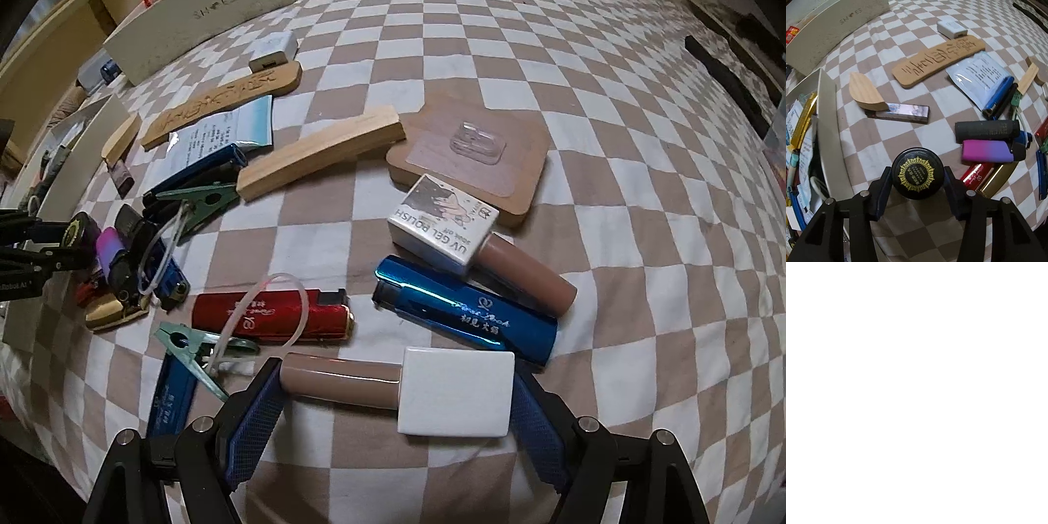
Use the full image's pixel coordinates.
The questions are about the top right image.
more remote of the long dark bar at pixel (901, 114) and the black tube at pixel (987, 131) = the long dark bar
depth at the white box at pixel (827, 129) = 12.0 cm
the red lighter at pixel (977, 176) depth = 11.6 cm
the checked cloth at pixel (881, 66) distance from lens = 16.8 cm
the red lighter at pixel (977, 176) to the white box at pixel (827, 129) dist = 17.9 cm
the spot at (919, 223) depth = 11.4 cm
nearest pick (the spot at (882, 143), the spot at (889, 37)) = the spot at (882, 143)
